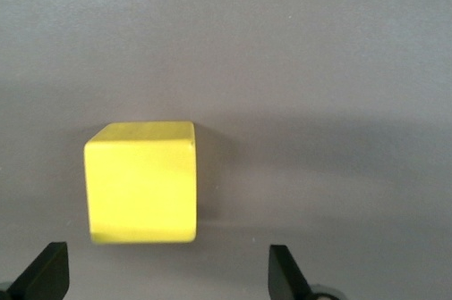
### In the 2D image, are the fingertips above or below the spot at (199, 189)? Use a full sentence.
The fingertips appear below the spot at (199, 189) in the 2D image.

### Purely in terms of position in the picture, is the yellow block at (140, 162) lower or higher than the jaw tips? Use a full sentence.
In the picture, the yellow block at (140, 162) appears higher than the jaw tips.

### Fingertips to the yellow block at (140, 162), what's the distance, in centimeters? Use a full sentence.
Measured at the fingertips, my distance to the yellow block at (140, 162) is 4.7 cm.

